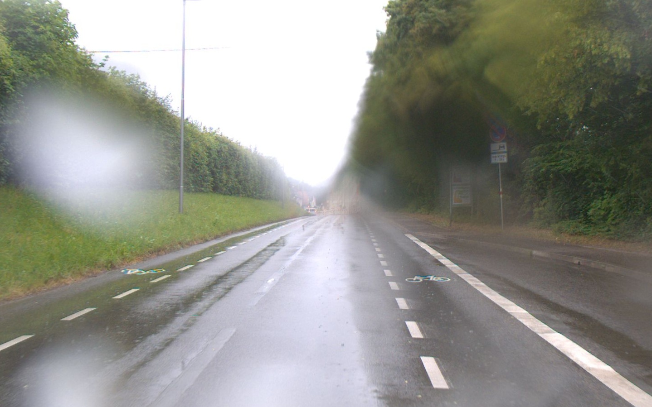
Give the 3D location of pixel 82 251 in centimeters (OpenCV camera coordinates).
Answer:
(-453, 86, 1386)

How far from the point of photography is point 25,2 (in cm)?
1683

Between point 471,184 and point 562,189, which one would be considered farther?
point 471,184

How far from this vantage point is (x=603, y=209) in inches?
790

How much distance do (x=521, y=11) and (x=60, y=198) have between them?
1111cm

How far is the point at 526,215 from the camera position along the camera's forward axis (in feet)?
84.5

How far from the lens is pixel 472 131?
2613cm

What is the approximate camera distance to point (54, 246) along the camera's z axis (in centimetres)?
1318

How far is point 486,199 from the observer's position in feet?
90.9

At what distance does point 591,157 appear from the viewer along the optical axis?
21.1 meters

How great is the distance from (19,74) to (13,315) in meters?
6.67

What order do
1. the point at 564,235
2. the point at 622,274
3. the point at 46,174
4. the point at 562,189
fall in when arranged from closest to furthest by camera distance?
the point at 622,274 → the point at 46,174 → the point at 564,235 → the point at 562,189

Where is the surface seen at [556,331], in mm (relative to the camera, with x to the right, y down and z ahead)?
(2532, 1341, 7981)

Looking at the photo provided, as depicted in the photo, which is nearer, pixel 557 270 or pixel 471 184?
pixel 557 270

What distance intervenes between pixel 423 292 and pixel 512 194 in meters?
16.8

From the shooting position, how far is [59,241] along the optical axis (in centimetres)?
1418

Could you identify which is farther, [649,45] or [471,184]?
[471,184]

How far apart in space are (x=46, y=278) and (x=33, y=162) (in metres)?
6.91

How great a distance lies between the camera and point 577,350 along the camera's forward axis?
23.0 feet

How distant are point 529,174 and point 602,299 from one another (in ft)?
48.5

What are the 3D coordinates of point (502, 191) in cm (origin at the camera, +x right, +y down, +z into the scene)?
(599, -38, 2471)

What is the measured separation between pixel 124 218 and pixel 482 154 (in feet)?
43.3

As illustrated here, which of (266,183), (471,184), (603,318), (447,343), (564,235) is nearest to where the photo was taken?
(447,343)
